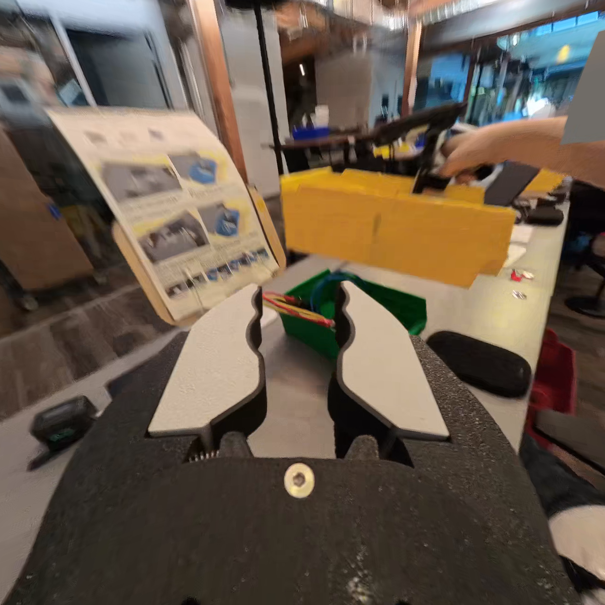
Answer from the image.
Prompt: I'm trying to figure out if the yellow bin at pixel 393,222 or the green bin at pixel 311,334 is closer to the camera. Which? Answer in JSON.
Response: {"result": "yellow bin"}

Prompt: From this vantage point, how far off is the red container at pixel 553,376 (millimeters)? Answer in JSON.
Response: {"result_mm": 1088}

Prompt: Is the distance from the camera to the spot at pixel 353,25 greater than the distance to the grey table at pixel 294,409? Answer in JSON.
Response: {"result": true}

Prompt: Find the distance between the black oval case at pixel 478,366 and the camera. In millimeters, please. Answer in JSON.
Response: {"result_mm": 496}

